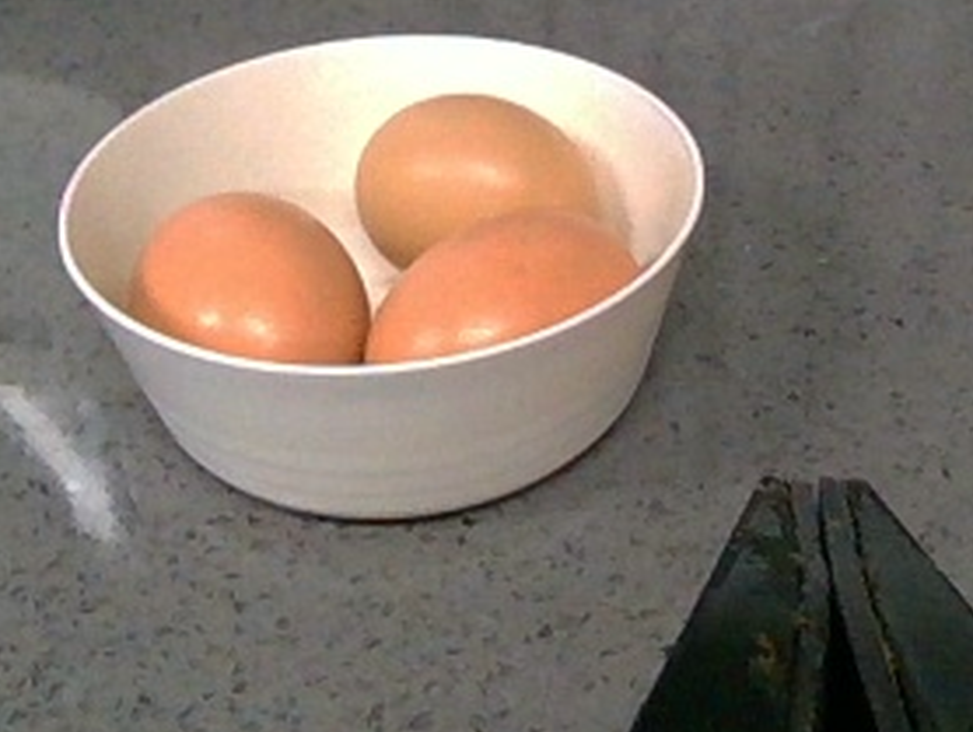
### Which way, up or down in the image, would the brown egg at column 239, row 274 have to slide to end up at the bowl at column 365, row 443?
Down

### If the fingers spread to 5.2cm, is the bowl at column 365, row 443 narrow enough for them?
No

